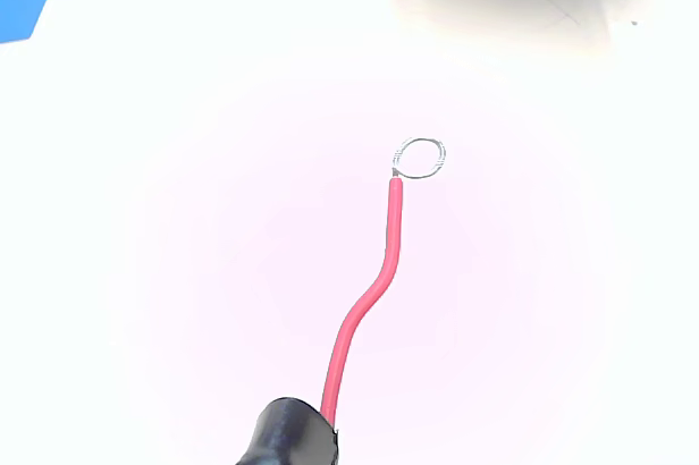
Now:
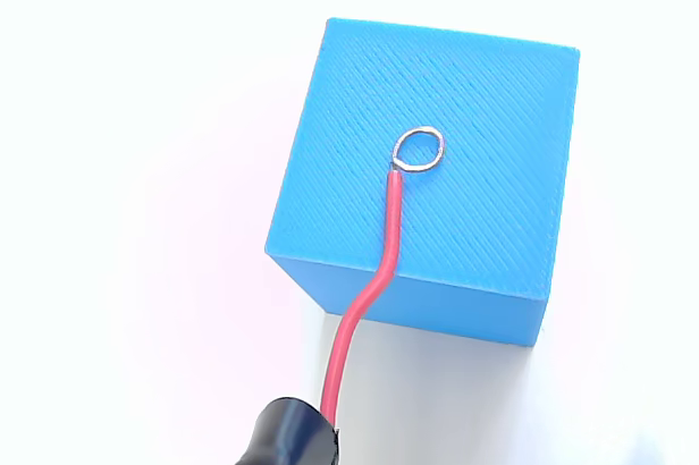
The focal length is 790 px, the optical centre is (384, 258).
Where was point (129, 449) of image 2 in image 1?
out of view
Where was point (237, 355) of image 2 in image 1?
out of view
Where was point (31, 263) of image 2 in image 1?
out of view
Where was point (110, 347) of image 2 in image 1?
out of view
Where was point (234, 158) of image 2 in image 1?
out of view
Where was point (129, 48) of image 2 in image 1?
out of view
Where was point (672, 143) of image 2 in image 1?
out of view
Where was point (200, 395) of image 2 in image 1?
out of view
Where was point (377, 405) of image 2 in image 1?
out of view
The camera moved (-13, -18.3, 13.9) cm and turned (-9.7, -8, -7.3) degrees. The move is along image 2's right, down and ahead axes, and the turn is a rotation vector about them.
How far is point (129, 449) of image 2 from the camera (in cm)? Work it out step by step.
Match in image 1: out of view, so can't triangulate
Estimated depth ≈ 18.6 cm
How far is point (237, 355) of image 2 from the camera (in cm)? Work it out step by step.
Match in image 1: out of view, so can't triangulate
Estimated depth ≈ 18.9 cm
